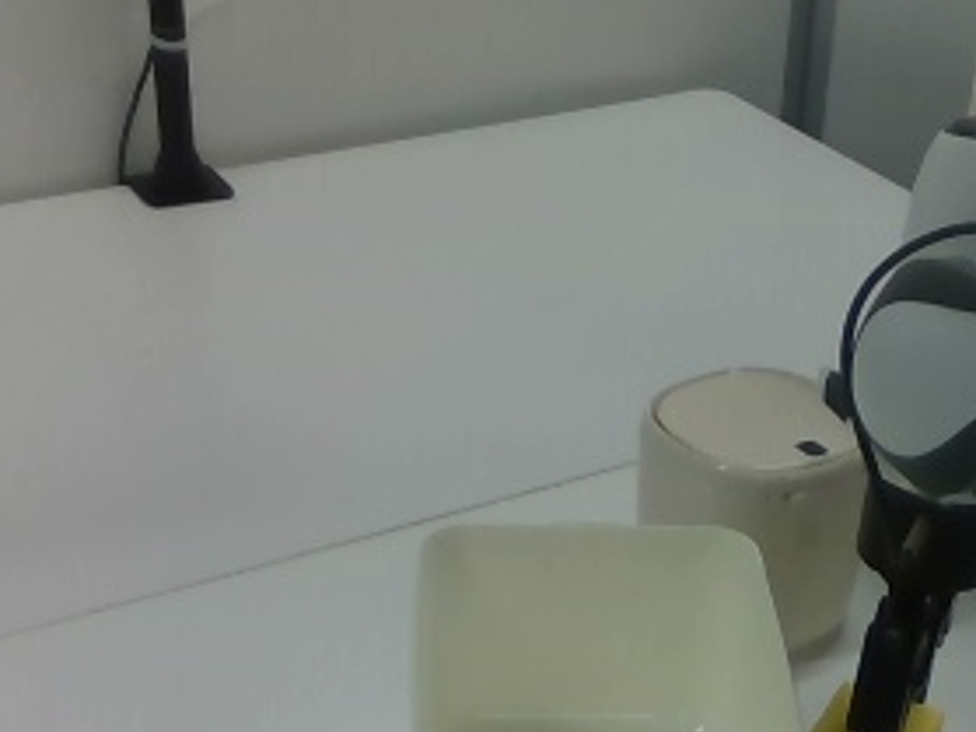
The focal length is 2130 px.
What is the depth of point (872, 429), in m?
0.913
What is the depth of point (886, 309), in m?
0.899
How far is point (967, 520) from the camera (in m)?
1.053
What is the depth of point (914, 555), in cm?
106.3
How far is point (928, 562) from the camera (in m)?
1.064
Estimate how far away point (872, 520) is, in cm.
107.5
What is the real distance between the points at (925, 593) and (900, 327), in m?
0.214
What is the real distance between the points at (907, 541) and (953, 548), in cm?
2.3
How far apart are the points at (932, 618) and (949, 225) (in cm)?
21.6
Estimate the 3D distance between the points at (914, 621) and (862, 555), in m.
0.044
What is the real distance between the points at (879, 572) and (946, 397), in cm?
21.2
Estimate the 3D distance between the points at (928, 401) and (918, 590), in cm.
20.4
